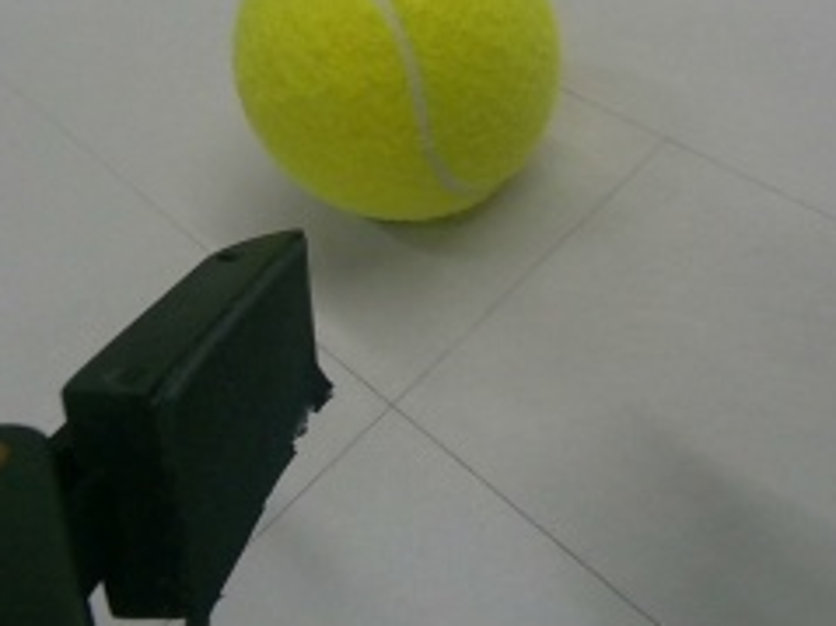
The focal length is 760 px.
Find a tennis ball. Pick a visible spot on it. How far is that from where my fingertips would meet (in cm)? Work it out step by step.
Where the fingertips would meet: pixel (597, 281), depth ~ 11.2 cm
Tennis ball: pixel (397, 36), depth ~ 13.1 cm
Ahead = object depth - fingertip depth = 13.1 - 11.2 = 1.9 cm
Right of the fingertips ~ -3.3 cm
Down from the fingertips ~ -4.1 cm
Distance = sqrt(ahead**2 + right**2 + down**2) = sqrt(1.9**2 + (-3.3)**2 + (-4.1)**2) = 5.6 cm
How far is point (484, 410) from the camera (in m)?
0.144
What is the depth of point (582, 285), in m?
0.162
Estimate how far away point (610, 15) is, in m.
0.225
